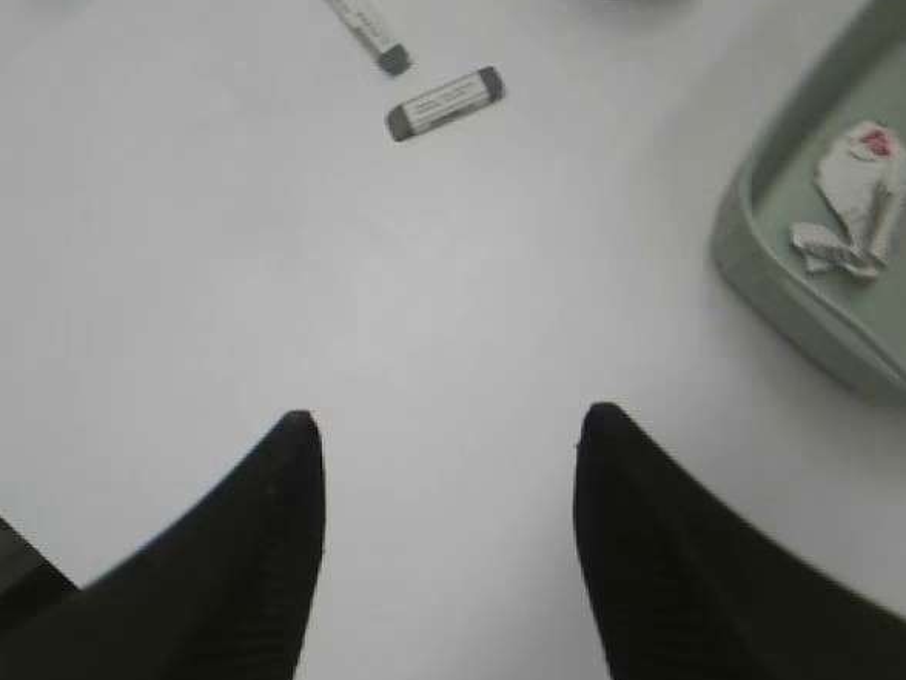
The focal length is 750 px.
How far is the waste paper at pixel (862, 199) displaced sideways from the gripper fingers, in centimetres? Format: JSON Use signs: + is left.
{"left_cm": -20.9}

Is the separation between the basket at pixel (794, 302) and the tool tip below 30 centimeters? Format: JSON
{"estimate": true}

How much more forward travel do the fingers need to be level with the waste paper at pixel (862, 199), in centimetres? Format: JSON
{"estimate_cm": 26.2}

